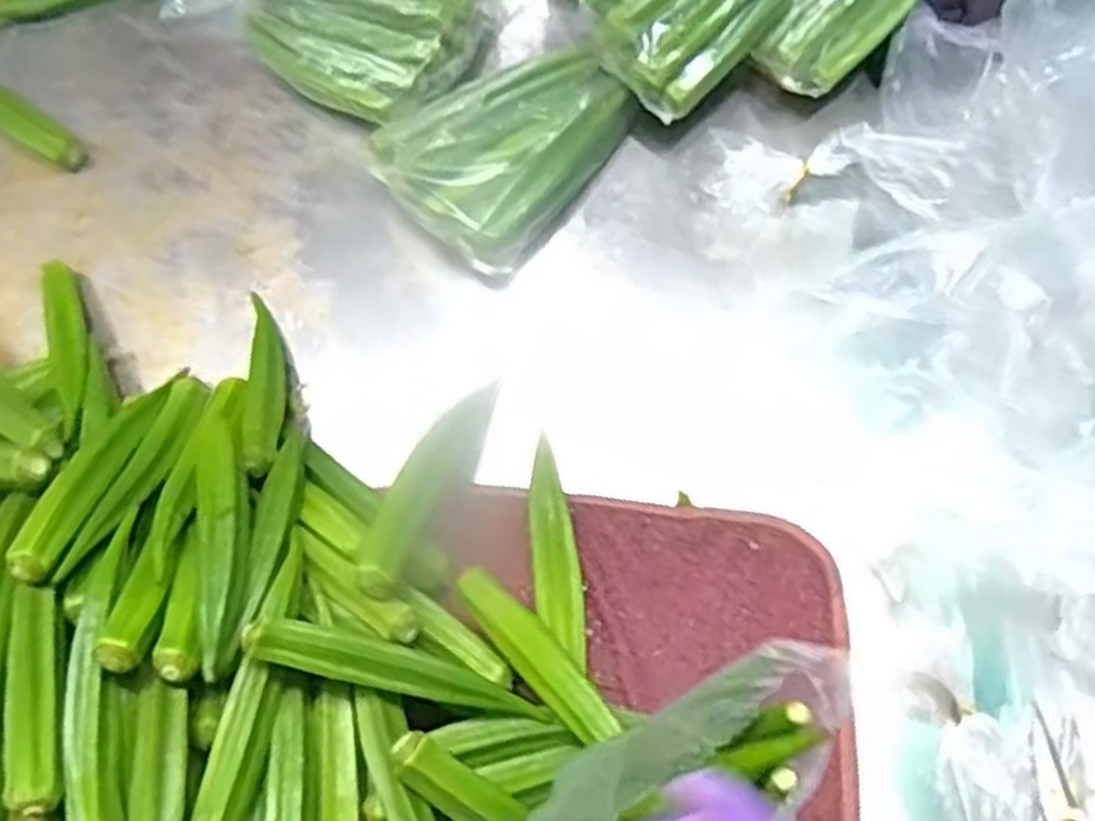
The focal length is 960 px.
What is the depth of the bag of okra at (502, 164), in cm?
58.1
